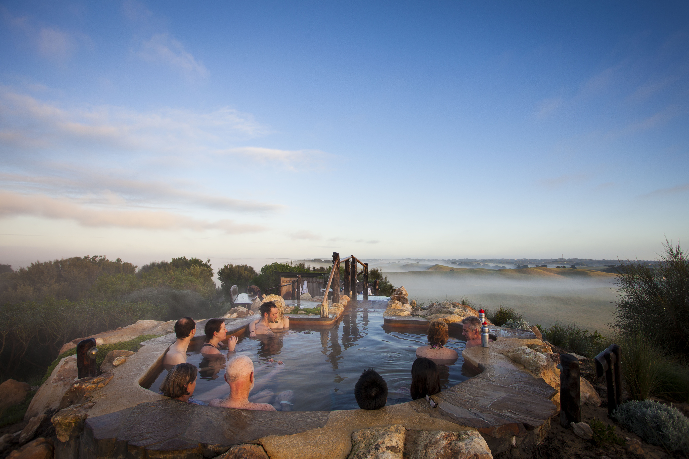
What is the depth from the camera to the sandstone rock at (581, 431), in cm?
318.0
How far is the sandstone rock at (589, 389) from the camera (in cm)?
399.4
